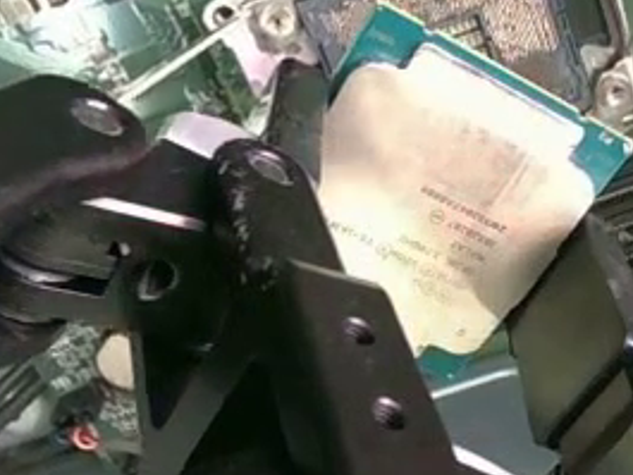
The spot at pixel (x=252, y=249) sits 96 mm from the camera.
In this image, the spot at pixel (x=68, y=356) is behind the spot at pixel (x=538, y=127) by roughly 144 mm.
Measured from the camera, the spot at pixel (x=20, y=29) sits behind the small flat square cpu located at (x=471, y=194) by 93 mm.
